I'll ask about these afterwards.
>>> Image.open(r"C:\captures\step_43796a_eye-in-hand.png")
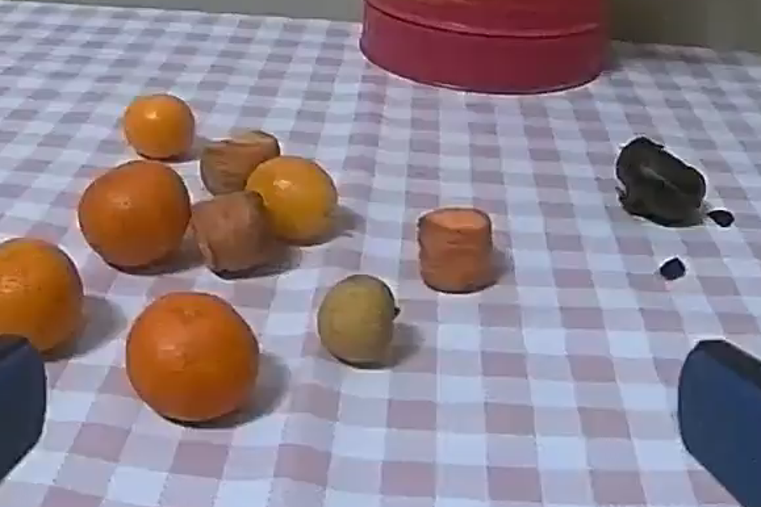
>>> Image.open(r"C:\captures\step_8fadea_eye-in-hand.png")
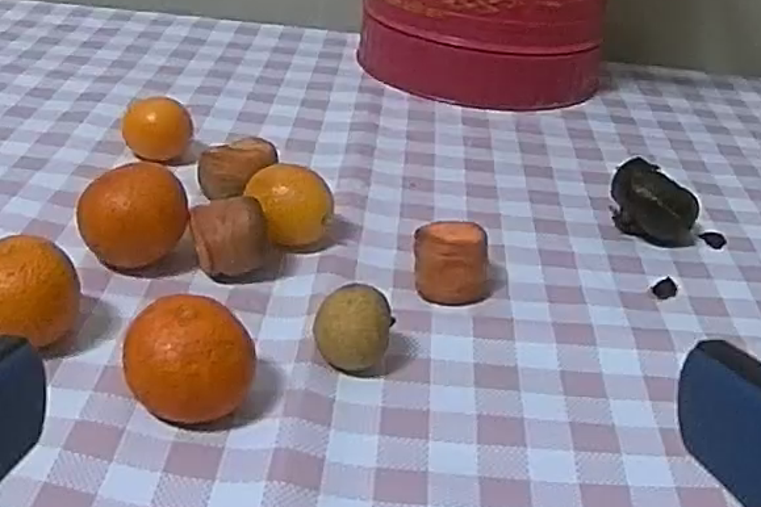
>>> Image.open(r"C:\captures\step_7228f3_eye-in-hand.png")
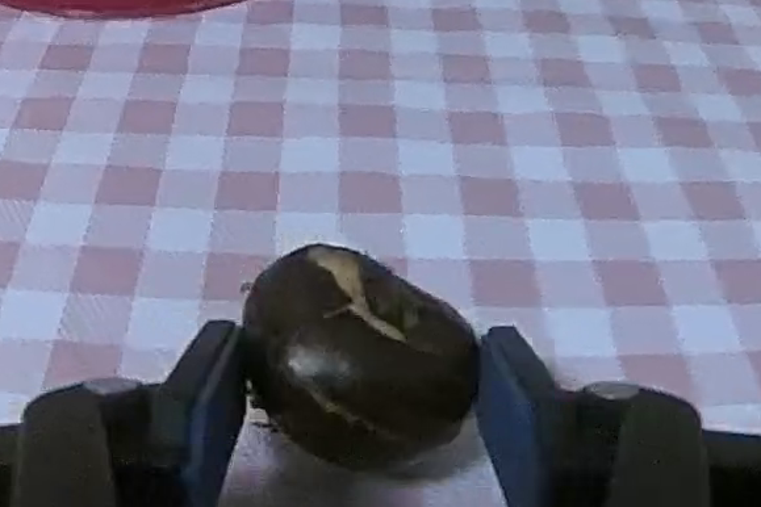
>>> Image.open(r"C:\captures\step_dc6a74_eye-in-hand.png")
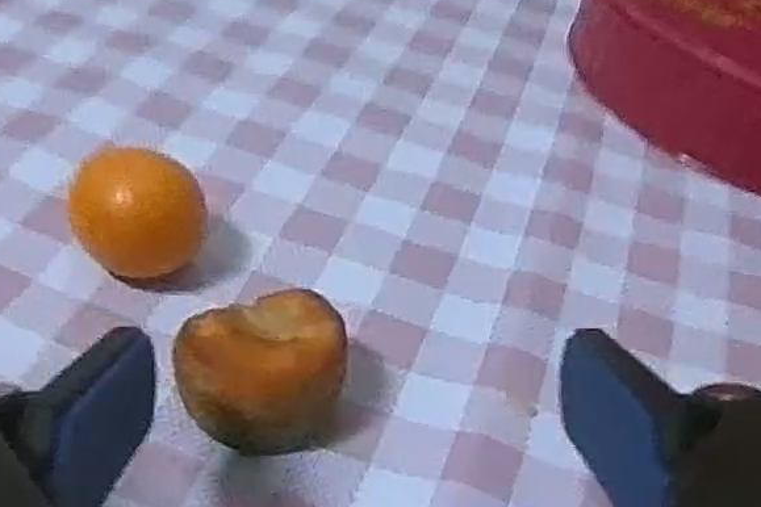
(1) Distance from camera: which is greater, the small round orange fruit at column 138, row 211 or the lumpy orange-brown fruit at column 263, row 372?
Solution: small round orange fruit
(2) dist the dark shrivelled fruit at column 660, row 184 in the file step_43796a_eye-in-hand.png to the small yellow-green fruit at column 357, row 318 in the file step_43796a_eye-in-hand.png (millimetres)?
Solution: 166
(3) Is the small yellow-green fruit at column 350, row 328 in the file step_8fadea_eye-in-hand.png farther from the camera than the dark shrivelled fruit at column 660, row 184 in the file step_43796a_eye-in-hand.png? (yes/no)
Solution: no
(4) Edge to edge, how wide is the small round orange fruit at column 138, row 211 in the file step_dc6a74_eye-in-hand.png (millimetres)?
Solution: 34
